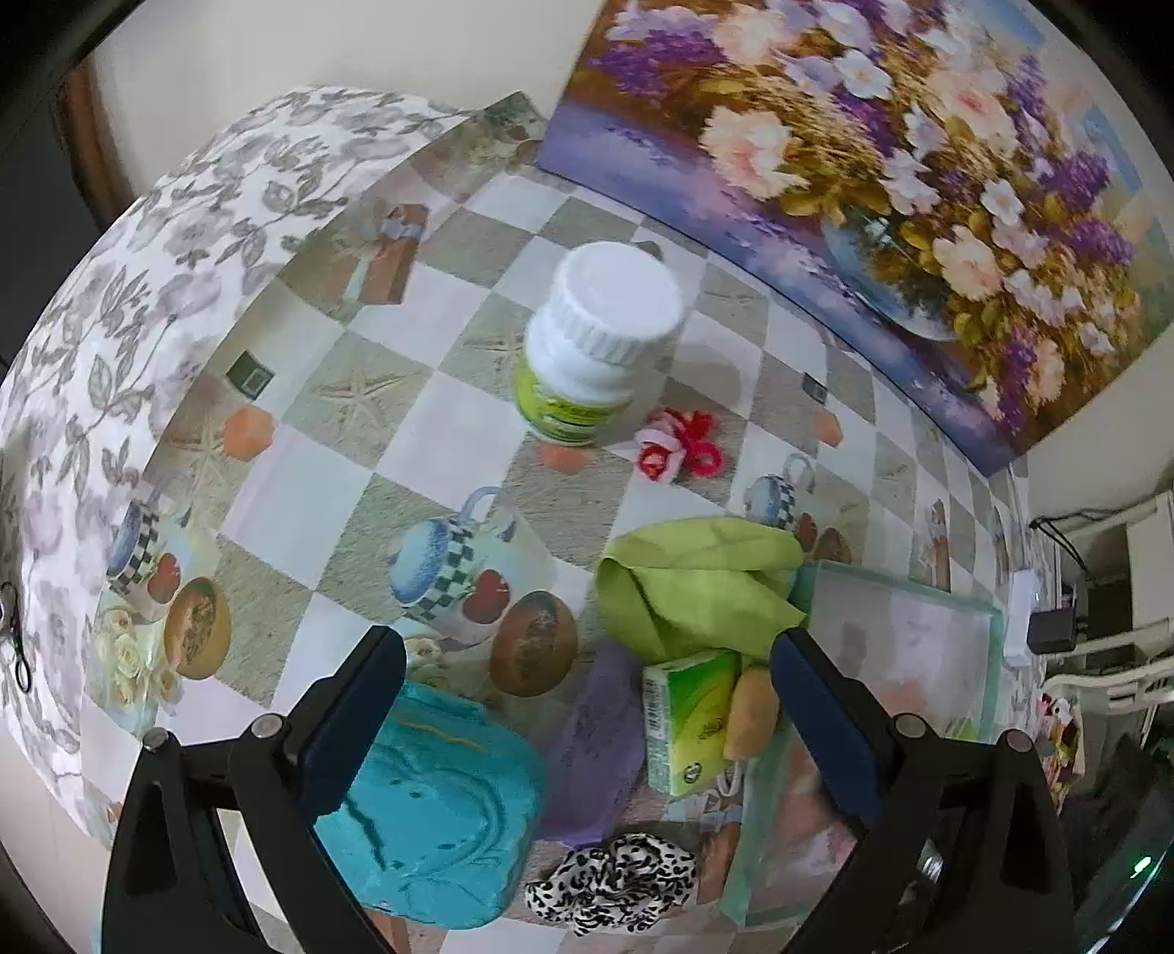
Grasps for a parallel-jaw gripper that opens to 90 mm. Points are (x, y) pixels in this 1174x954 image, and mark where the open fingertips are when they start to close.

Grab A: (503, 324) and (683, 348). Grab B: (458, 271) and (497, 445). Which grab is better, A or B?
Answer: A

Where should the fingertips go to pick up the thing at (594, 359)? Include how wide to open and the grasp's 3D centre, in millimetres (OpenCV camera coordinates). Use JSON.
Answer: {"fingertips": [[516, 299], [674, 375]], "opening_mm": 74, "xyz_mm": [5, -70, 178]}

